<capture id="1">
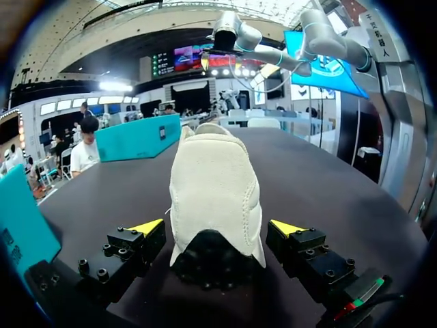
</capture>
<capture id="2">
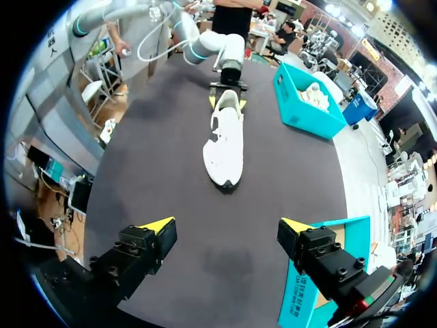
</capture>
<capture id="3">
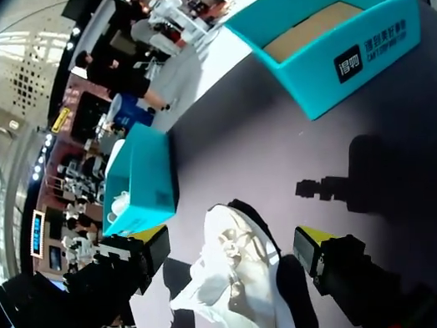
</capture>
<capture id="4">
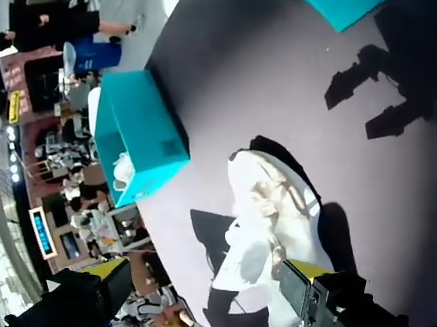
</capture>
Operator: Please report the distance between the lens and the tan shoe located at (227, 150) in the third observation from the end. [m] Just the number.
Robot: 0.36
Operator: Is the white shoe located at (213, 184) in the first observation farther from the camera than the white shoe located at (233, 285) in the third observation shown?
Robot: no
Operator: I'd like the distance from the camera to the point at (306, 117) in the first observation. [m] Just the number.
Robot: 1.95
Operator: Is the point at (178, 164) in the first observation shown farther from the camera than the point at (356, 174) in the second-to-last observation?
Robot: no
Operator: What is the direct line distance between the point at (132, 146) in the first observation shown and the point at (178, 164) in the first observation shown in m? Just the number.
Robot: 0.48
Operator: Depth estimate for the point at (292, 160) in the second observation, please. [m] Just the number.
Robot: 0.48
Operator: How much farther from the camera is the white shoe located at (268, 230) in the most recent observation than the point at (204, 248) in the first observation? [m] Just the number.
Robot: 0.17
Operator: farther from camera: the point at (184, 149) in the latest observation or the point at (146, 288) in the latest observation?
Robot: point at (146, 288) in the latest observation
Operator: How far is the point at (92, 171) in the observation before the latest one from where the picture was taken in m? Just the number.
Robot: 3.11
